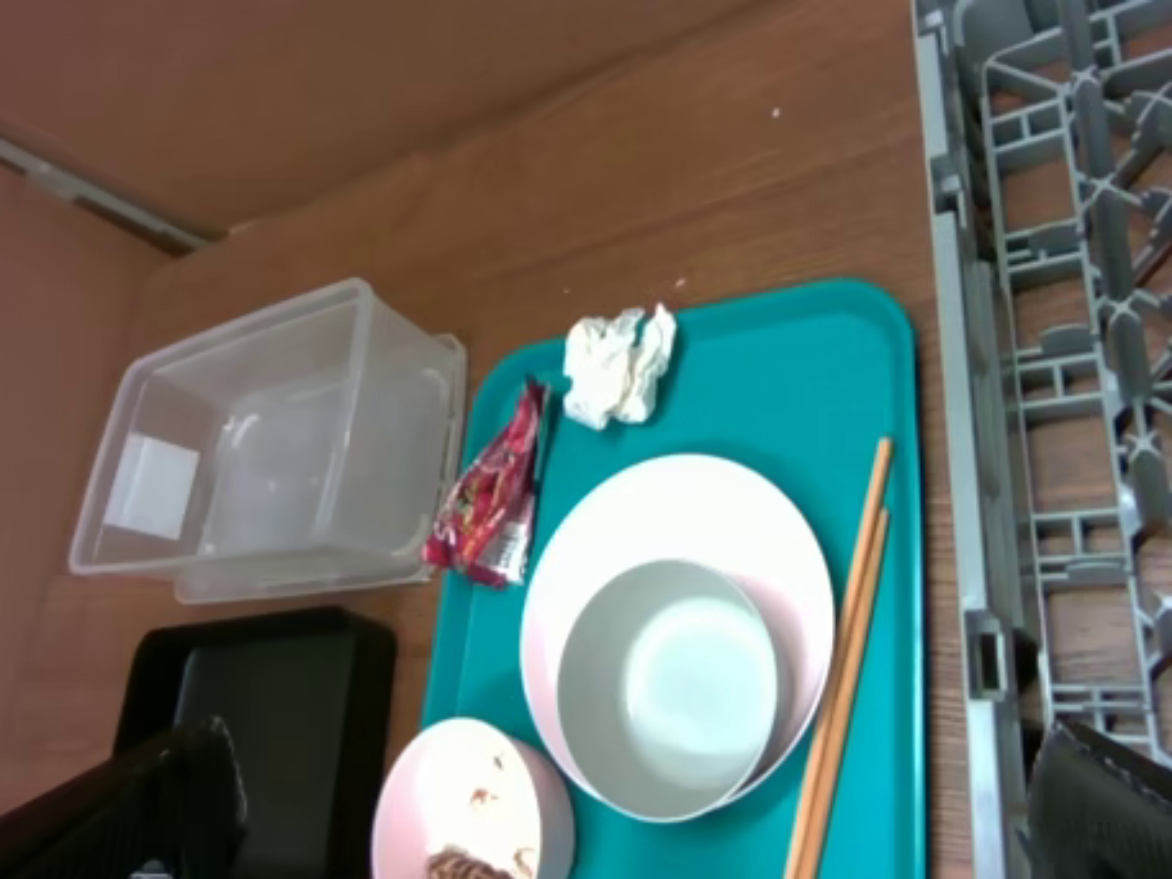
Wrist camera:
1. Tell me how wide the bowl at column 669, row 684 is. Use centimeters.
10.9 centimeters
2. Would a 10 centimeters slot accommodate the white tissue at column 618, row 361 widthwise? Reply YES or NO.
YES
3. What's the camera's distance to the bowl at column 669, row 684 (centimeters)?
44.0 centimeters
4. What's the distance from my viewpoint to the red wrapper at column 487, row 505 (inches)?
20.2 inches
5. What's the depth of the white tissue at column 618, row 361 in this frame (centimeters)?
49.0 centimeters
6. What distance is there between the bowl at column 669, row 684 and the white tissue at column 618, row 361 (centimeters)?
18.6 centimeters
